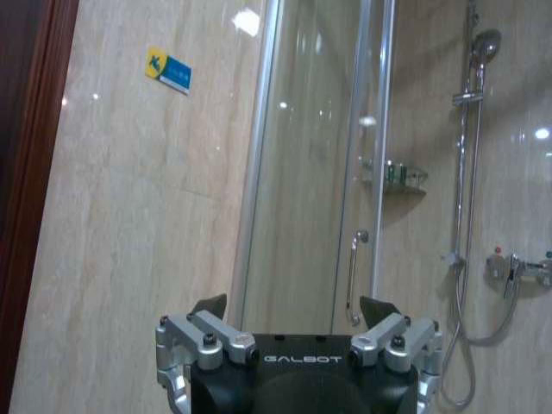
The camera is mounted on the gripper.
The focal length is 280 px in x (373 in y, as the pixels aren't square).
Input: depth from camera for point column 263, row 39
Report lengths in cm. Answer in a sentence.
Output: I'd estimate 97.6 centimetres.
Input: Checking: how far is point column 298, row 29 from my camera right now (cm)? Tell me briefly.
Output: Close to 102.1 centimetres.
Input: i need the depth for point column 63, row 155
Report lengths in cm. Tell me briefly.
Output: Looks like 63.0 centimetres.
